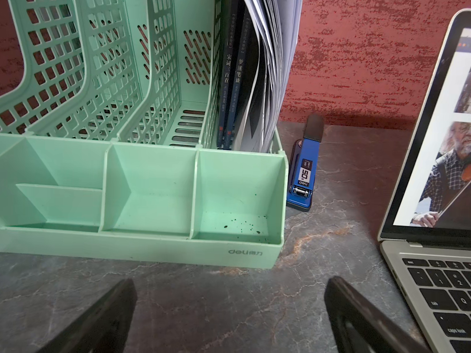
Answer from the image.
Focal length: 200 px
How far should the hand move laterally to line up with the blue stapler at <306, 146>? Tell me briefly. Laterally, the blue stapler at <306, 146> lies away from the gripper tips by 10.6 cm right.
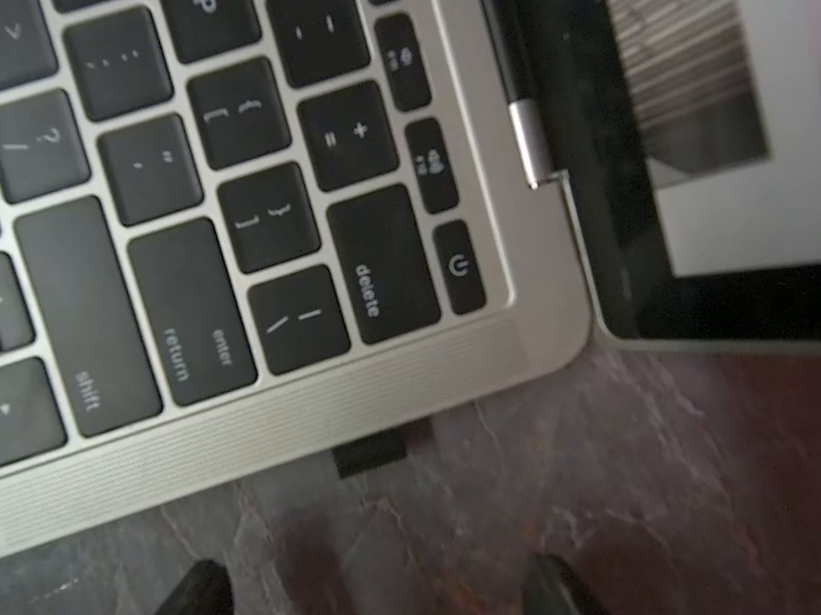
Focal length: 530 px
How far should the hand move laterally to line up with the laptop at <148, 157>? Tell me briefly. Laterally, the laptop at <148, 157> lies away from the gripper tips by 4.3 cm left.
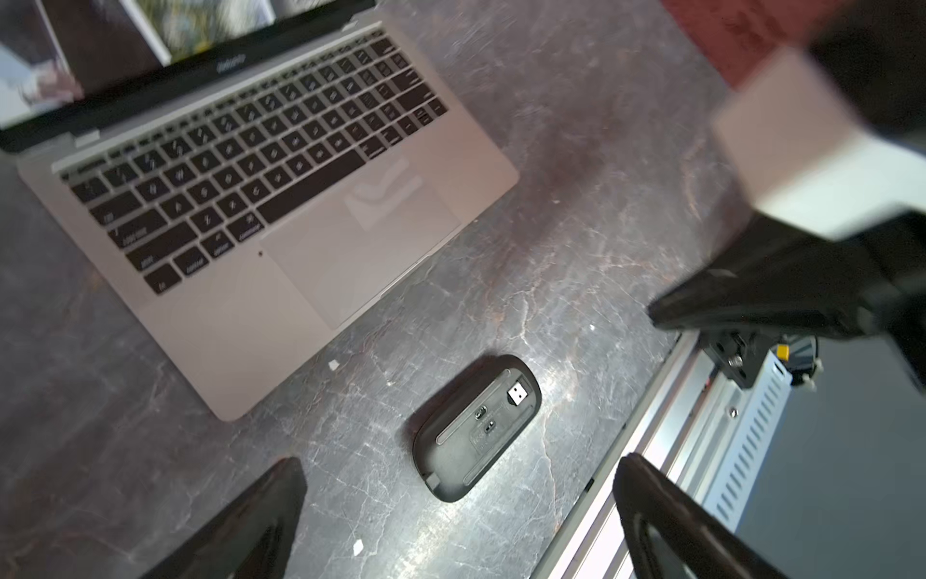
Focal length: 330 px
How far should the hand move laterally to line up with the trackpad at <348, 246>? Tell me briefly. Laterally, the trackpad at <348, 246> lies away from the gripper tips by 8.8 cm left.
